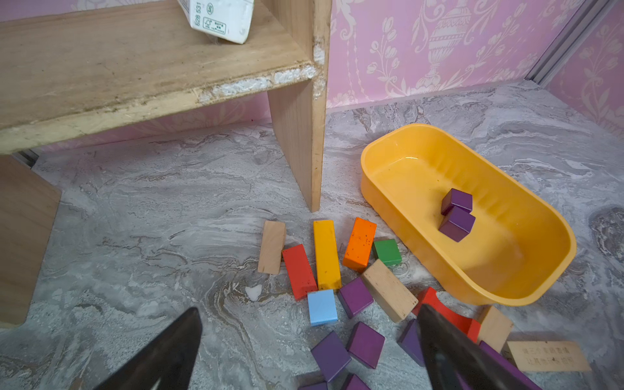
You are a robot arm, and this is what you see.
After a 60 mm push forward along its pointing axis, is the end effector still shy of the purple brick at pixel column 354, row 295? Yes
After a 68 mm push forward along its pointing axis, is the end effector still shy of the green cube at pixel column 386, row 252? Yes
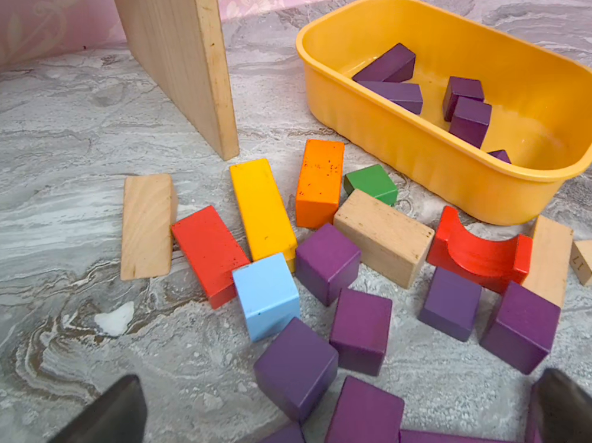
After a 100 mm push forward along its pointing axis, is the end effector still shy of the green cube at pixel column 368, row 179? Yes
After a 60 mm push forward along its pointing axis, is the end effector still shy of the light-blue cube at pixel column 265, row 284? Yes
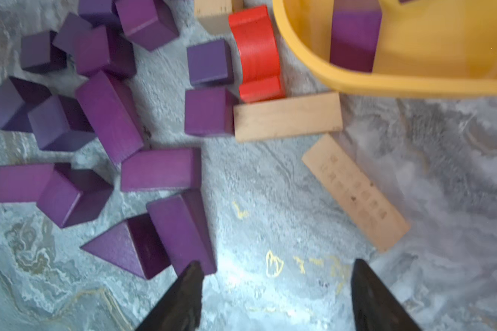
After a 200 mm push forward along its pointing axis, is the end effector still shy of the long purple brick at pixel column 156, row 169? No
